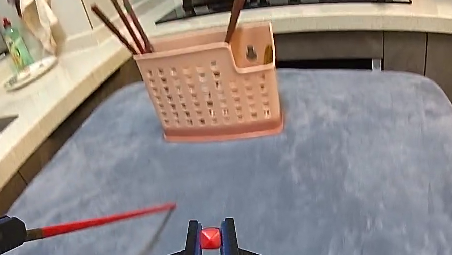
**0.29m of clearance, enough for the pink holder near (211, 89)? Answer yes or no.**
yes

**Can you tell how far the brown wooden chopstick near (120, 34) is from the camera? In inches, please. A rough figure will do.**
15in

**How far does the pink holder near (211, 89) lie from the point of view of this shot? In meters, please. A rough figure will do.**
0.41m

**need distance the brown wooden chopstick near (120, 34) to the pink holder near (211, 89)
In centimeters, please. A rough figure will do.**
14cm

